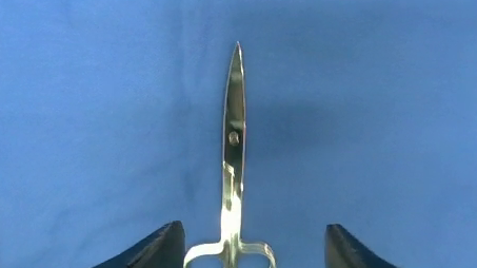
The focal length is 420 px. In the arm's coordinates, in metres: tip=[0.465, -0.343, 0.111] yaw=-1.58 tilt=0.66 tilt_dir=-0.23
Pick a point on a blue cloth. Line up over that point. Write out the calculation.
Blue cloth: at (426, 61)
Going straight down, the gripper lands at: (236, 176)
Offset right in the picture ≈ 0.105 m
Offset up in the picture ≈ 0.063 m
Picture right, in the arm's axes = (cos(yaw), sin(yaw)) = (cos(-1.58), sin(-1.58)) = (-0.009, -1.000)
Picture up, in the arm's axes = (-sin(yaw), cos(yaw)) = (1.000, -0.009)
Move = offset right * picture right + offset up * picture up = 0.105 * (-0.009, -1.000) + 0.063 * (1.000, -0.009) = (0.062, -0.106) m
Goal = tip + move = (0.465, -0.343) + (0.062, -0.106) = (0.527, -0.449) m
Distance to move = sqrt(0.062^2 + (-0.106)^2) = 0.123 m
Already lined up (within 0.02 m)? 0.123 >= 0.02, so no
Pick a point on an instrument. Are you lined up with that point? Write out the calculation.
Instrument: at (231, 247)
Going straight down, the gripper lands at: (236, 176)
Offset right in the picture ≈ -0.004 m
Offset up in the picture ≈ -0.043 m
Picture right, in the arm's axes = (cos(yaw), sin(yaw)) = (cos(-1.58), sin(-1.58)) = (-0.009, -1.000)
Picture up, in the arm's axes = (-sin(yaw), cos(yaw)) = (1.000, -0.009)
Move = offset right * picture right + offset up * picture up = -0.004 * (-0.009, -1.000) + (-0.043) * (1.000, -0.009) = (-0.043, 0.004) m
Goal = tip + move = (0.465, -0.343) + (-0.043, 0.004) = (0.422, -0.339) m
Distance to move = sqrt((-0.043)^2 + 0.004^2) = 0.043 m
Lined up (within 0.02 m)? 0.043 >= 0.02, so no
